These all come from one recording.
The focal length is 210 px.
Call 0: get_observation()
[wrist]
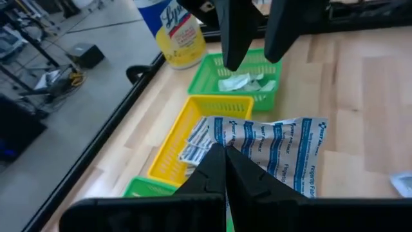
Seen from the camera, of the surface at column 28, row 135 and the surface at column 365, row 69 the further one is the surface at column 28, row 135.
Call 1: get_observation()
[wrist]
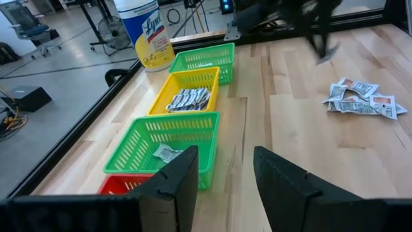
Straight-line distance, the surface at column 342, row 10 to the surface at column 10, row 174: 2703 millimetres.
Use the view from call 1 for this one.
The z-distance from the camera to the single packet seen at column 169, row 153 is 351 millimetres.
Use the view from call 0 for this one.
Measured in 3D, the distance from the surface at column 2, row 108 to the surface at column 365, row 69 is 2823 millimetres.
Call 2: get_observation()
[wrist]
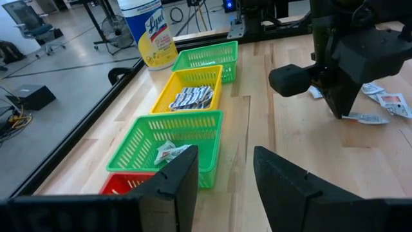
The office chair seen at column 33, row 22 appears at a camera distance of 4133 millimetres.
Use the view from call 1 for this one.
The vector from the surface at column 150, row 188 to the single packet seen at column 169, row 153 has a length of 295 millimetres.
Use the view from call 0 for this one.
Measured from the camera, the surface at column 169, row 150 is 310 millimetres away.
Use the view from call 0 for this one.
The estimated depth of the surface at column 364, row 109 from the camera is 297 millimetres.
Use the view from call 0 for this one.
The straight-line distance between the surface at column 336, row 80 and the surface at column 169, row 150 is 295 millimetres.
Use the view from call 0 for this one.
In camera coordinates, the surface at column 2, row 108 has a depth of 2022 millimetres.
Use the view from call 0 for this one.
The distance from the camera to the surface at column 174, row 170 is 317 millimetres.
